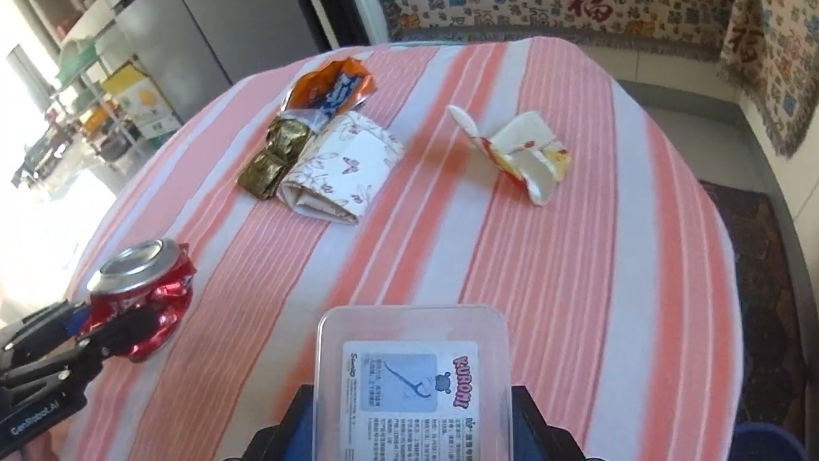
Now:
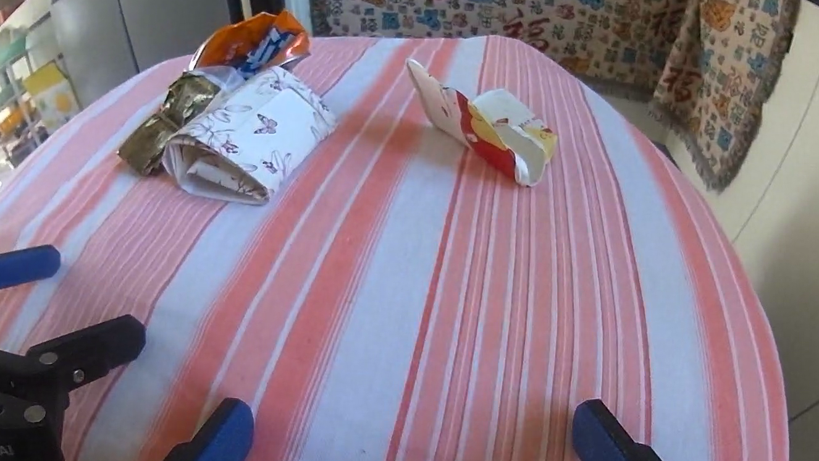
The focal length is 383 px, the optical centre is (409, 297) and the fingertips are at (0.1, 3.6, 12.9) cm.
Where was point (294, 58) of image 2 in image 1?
[364, 98]
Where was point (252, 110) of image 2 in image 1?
[339, 155]
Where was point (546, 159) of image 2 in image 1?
[557, 180]
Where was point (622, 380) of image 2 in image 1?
[578, 368]
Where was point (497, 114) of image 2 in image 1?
[526, 137]
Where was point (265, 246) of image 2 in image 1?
[359, 257]
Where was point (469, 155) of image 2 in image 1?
[503, 176]
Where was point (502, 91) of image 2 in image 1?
[532, 112]
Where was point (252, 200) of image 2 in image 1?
[347, 221]
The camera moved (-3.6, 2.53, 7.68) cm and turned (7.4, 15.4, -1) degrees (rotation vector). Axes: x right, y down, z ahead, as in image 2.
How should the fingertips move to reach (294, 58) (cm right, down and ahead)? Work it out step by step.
Match in image 1: (364, 98)
Lens distortion: too large to triangulate
Depth ≈ 20.0 cm
Right of the camera ≈ -7.3 cm
Down from the camera ≈ -15.2 cm
From the fingertips = (right, down, depth) - fingertips = (-7.3, -15.2, 20.0) - (0.1, 3.6, 12.9) = (-7.4, -18.8, 7.1) cm
Between the fingers? no
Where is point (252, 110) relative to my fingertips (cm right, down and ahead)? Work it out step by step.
Match in image 1: (339, 155)
Lens distortion: too large to triangulate
Depth ≈ 16.4 cm
Right of the camera ≈ -7.9 cm
Down from the camera ≈ -9.4 cm
From the fingertips = (right, down, depth) - fingertips = (-7.9, -9.4, 16.4) - (0.1, 3.6, 12.9) = (-8.0, -13.0, 3.5) cm
Between the fingers? no
